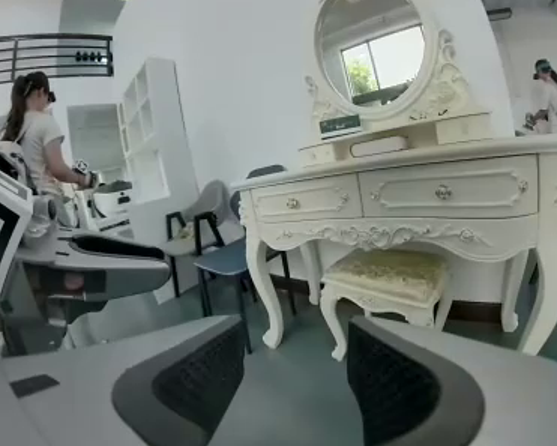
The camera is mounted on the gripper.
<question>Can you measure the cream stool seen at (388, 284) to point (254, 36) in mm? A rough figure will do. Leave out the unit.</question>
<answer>1239</answer>
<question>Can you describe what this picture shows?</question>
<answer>A room with an ornate white dressing table, a mirror and a cushioned stool, with chairs and a person beside some equipment on the left, and dark gripper fingers at the bottom.</answer>
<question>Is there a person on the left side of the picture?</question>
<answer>Yes, there is.</answer>
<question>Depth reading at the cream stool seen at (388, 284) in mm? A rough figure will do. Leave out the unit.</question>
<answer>532</answer>
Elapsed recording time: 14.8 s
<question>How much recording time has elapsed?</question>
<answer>The elapsed recording time is 14.8 seconds.</answer>
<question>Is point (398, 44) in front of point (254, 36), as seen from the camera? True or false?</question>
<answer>true</answer>
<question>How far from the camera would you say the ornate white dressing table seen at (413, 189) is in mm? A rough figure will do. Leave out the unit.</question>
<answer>415</answer>
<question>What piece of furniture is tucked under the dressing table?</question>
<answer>A cream cushioned stool</answer>
